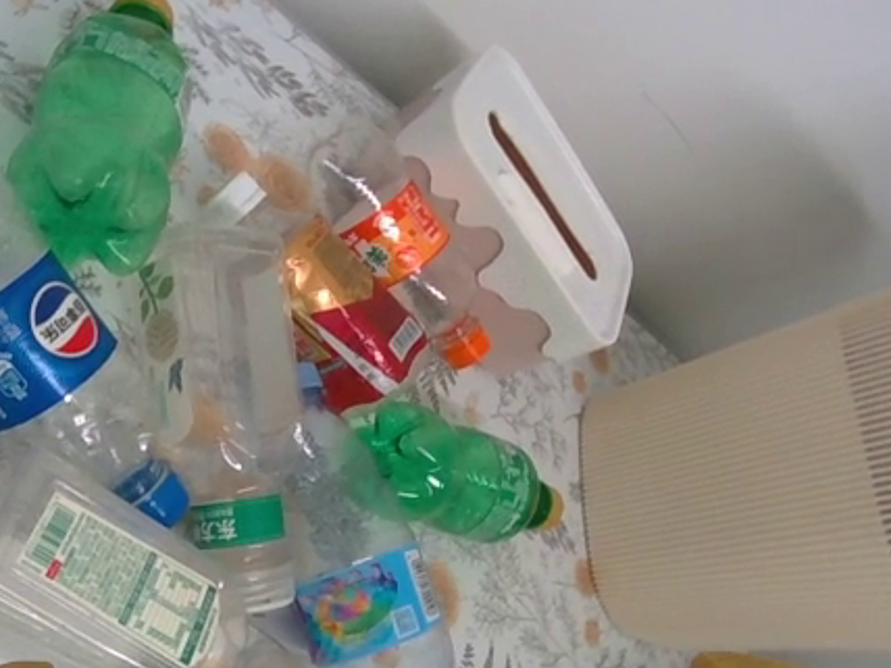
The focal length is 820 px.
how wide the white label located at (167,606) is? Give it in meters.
0.026 m.
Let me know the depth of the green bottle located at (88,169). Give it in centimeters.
30.1 cm.
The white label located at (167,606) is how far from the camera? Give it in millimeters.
280 mm.
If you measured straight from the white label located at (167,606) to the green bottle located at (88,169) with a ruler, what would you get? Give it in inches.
6.3 in.
